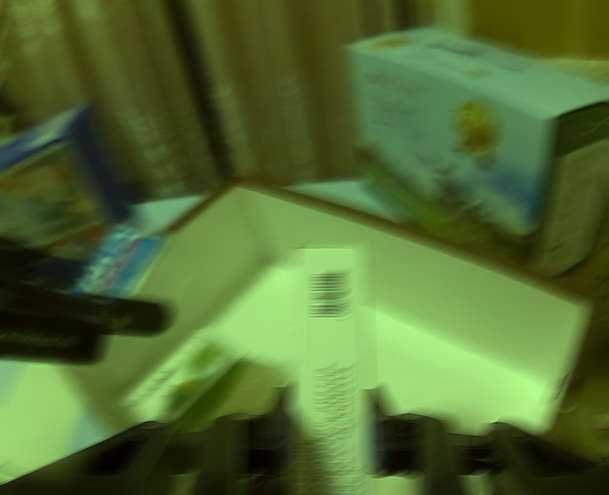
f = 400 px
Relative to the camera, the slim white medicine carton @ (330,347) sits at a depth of 11.9 centimeters.
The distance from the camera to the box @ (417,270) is 31.9 centimeters.
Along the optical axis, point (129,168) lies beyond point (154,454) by 165.2 centimeters.
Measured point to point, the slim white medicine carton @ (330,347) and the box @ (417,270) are 21.7 centimeters apart.
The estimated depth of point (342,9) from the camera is 110.9 centimeters.
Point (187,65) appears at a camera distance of 132.8 centimeters.
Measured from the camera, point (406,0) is 102.5 centimeters away.
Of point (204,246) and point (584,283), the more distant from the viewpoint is point (584,283).
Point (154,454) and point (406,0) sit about 126.5 centimeters from each other.
